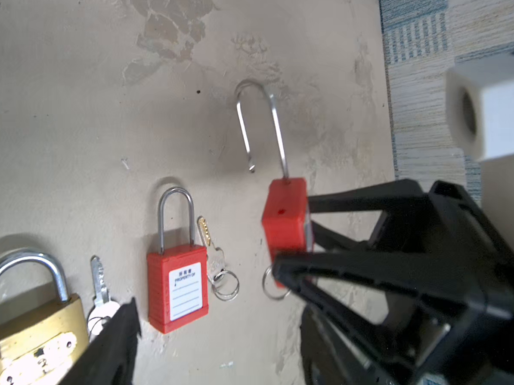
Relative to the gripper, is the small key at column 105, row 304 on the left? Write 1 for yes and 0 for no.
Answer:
1
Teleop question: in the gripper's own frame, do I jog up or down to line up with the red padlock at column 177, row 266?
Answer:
down
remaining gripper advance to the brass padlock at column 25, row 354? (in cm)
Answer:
2.5
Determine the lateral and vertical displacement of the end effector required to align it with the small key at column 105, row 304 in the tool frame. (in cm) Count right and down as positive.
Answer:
-7.0, 7.0
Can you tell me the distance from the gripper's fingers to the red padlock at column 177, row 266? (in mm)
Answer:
107
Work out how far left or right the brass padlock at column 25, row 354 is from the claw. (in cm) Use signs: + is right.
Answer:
-9.3
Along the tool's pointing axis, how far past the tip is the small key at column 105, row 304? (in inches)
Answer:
2.5
